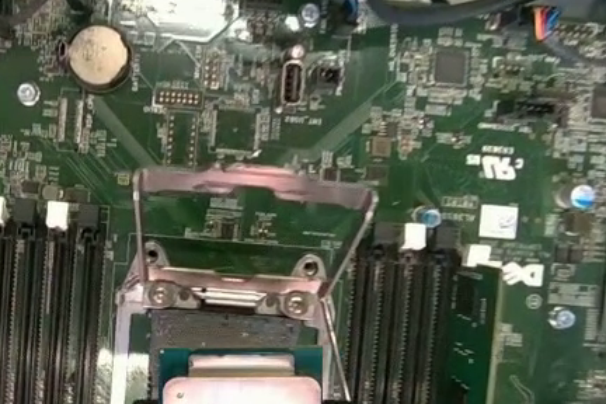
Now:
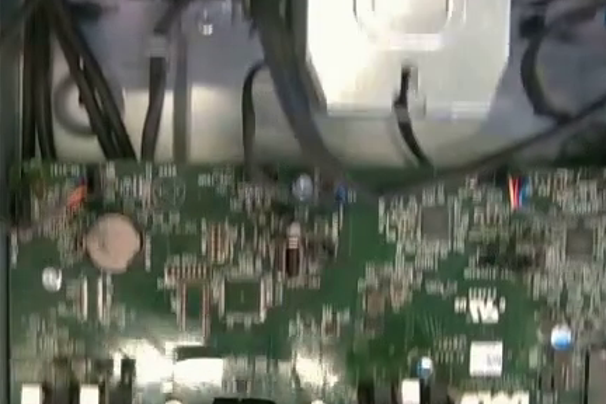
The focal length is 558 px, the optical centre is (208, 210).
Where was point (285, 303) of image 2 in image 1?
[282, 138]
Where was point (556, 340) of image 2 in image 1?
[577, 197]
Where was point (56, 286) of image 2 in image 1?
[33, 99]
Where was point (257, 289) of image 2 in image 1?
[252, 121]
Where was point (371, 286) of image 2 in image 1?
[376, 130]
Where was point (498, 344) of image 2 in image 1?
[512, 210]
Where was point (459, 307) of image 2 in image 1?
[471, 163]
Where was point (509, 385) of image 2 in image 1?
[522, 254]
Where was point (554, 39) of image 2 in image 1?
out of view
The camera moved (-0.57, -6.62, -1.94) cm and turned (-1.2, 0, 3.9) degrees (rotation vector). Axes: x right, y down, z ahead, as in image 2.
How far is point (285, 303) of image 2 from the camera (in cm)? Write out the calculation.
Match in image 1: (282, 138)
Lens distortion: small
With the camera's turn undone = (282, 138) rotated by (1.2, 0, -3.9) degrees = (277, 121)
Shift in y = 121 - 303 = -182 px
Pixels from centre = 121 - 210 = -89 px
Depth = (focal length × move down - pixels from centre × move ahead) / shift = (558 × (-6.62) - (-89) × (-1.94)) / (-182) = (-3693.96 - 172.66) / (-182) = -3866.62 / (-182) = 21.2 cm
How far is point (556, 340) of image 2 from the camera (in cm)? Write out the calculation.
Match in image 1: (577, 197)
Lens distortion: too large to triangulate
Estimated depth ≈ 21.2 cm
